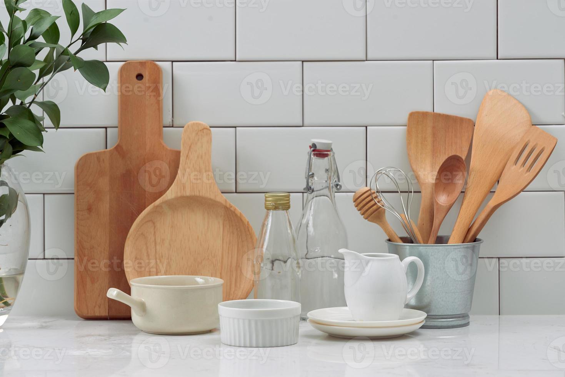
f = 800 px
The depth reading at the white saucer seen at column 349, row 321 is 95 cm.
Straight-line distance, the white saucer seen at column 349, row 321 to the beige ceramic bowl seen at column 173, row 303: 21 cm.
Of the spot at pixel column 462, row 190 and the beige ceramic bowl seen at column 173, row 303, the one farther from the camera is the spot at pixel column 462, row 190.
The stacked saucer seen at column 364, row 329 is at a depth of 93 cm.
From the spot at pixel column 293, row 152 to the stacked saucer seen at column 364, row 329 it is 30 cm.
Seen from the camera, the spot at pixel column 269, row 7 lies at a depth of 113 cm.
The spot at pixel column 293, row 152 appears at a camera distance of 113 cm.
